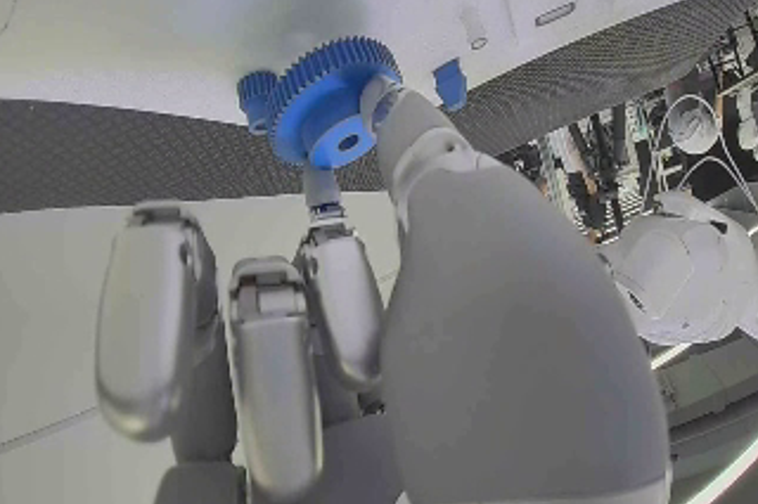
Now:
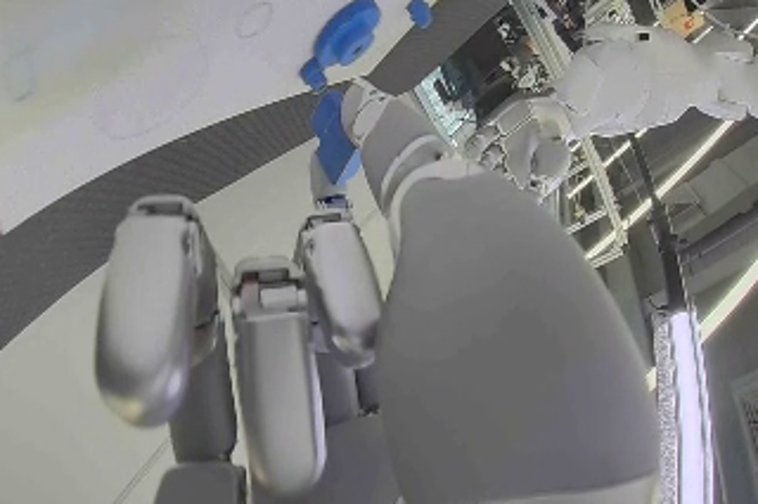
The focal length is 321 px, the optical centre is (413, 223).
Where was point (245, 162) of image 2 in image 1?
[168, 188]
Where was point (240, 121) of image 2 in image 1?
[145, 127]
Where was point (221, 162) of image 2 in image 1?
[124, 172]
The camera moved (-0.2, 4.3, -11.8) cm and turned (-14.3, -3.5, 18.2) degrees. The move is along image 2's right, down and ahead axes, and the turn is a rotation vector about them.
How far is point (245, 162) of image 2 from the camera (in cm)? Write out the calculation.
In image 1: (168, 188)
Lens distortion: too large to triangulate
Depth ≈ 36.0 cm
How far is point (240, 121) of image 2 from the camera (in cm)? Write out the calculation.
In image 1: (145, 127)
Lens distortion: too large to triangulate
Depth ≈ 26.4 cm
